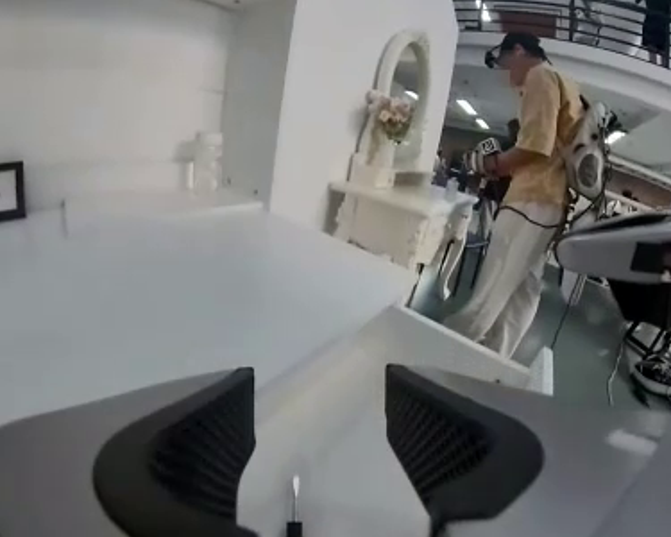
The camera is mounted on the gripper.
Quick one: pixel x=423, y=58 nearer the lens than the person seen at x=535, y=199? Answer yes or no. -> no
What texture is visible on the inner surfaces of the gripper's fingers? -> A raised, grid-like texture
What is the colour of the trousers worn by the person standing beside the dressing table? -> Off-white
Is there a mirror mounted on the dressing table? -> Yes, an arched mirror is mounted on the dressing table.
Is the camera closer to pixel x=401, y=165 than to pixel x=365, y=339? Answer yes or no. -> no
